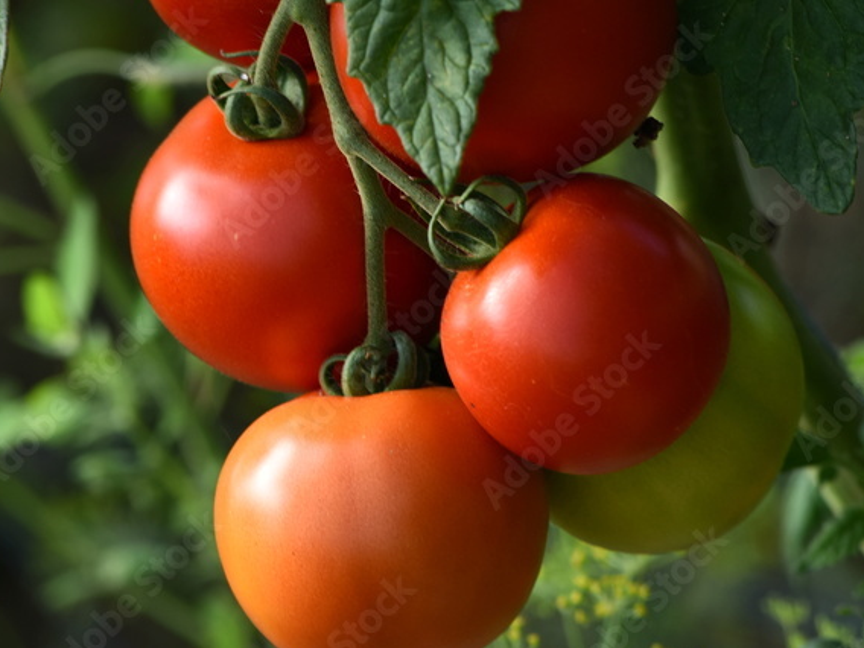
> How far from the camera would you say the tomato cluster is?
(A) 42 centimeters (B) 182 centimeters (C) 88 centimeters (D) 21 centimeters
(A) 42 centimeters
> Distance from camera to the green unripe tomato at (708,444): does it exceed 20 centimeters?
(A) No (B) Yes
(B) Yes
> I need the actual distance from the green unripe tomato at (708,444) to the tomato cluster at (520,330), not the on-screen one.
(A) 3 centimeters (B) 12 centimeters (C) 6 centimeters
(C) 6 centimeters
> Where along the depth axis is the red ripe tomato at (563,38), counting from the camera?
(A) 42 centimeters (B) 29 centimeters
(A) 42 centimeters
> What distance is the spot at pixel (373,350) from the camera at?
(A) 45 centimeters (B) 82 centimeters (C) 149 centimeters (D) 25 centimeters
(A) 45 centimeters
> What's the length of the vector from the red ripe tomato at (563,38) to the spot at pixel (277,265)?
(A) 14 centimeters (B) 8 centimeters
(B) 8 centimeters
> Is the spot at pixel (350,555) less than 20 centimeters away from where the picture was taken?
(A) No (B) Yes
(A) No
> Tell me the distance between the camera and the spot at pixel (277,265).
(A) 92 centimeters (B) 64 centimeters (C) 131 centimeters (D) 45 centimeters
(D) 45 centimeters
